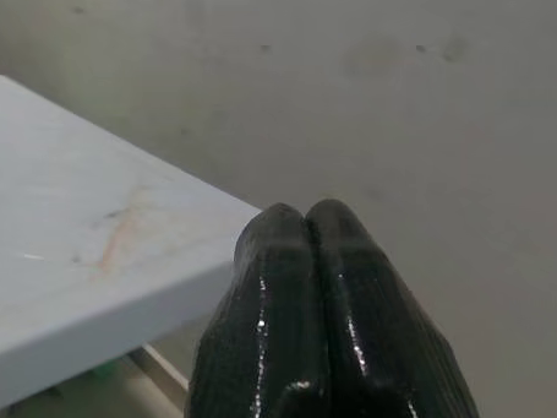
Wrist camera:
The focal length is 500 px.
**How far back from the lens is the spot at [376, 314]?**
2.6 in

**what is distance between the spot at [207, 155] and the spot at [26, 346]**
23.0 in

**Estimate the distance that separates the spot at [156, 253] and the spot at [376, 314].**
12.8 in

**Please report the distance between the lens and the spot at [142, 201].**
17.6 in

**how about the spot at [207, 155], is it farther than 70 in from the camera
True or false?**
false

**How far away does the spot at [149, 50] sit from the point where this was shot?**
34.1 in

